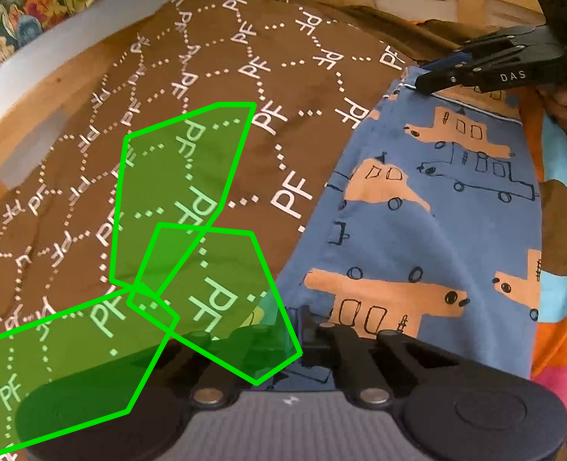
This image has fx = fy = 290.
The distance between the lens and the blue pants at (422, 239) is 15.3 cm.
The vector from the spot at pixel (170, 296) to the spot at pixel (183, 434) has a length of 13.0 cm.
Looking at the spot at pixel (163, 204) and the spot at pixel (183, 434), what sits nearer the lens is the spot at pixel (183, 434).
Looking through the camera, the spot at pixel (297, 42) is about 23.9 cm away.
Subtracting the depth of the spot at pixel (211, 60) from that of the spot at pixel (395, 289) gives -9.5 cm.
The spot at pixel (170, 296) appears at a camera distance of 16.5 cm.
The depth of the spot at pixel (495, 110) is 18.8 cm.
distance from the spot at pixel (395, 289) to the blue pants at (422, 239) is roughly 3.5 cm
